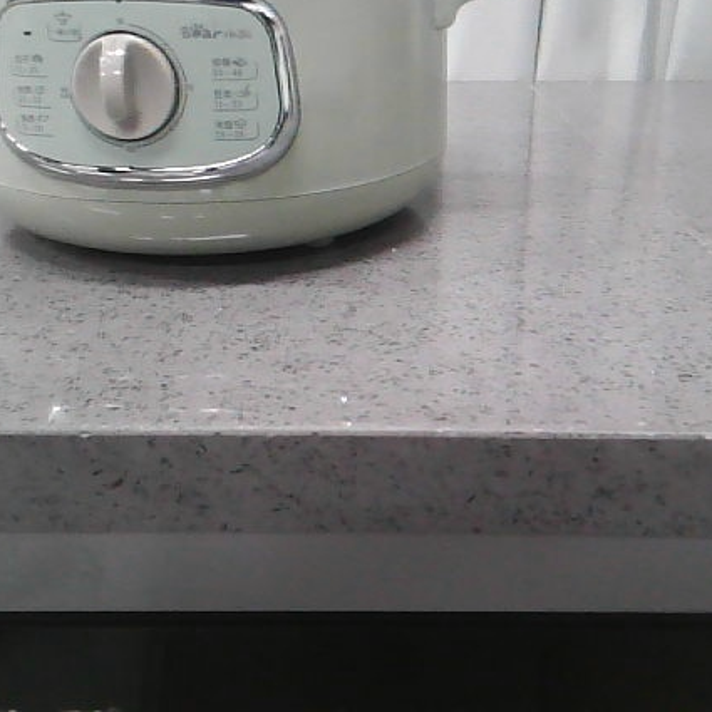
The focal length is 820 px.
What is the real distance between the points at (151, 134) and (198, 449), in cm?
12.7
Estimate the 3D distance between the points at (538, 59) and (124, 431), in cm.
69.0
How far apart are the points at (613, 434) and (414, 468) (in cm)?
6.2
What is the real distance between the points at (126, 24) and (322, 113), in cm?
8.2
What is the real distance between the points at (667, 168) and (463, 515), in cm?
69.7
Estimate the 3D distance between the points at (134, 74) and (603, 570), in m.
0.249
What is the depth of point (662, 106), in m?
0.852
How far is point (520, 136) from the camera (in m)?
0.853
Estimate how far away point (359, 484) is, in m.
0.259
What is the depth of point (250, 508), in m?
0.262
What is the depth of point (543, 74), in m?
0.832
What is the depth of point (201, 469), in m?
0.257
